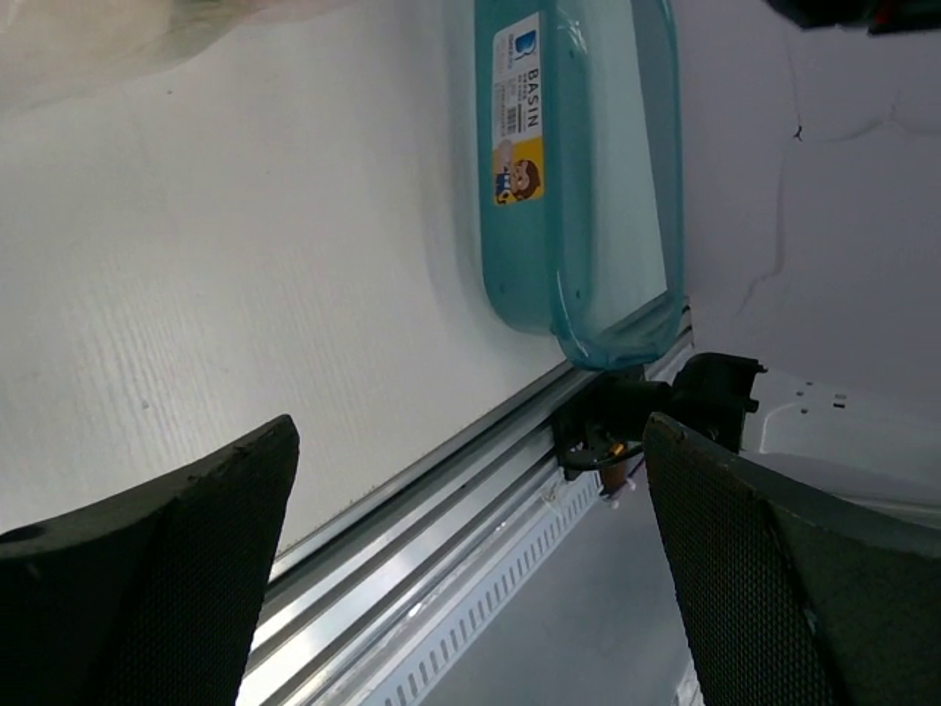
the printed label near column 515, row 111 horizontal side vs hand	right
end effector advance needed to reach the printed label near column 515, row 111 (centimetres)	30.2
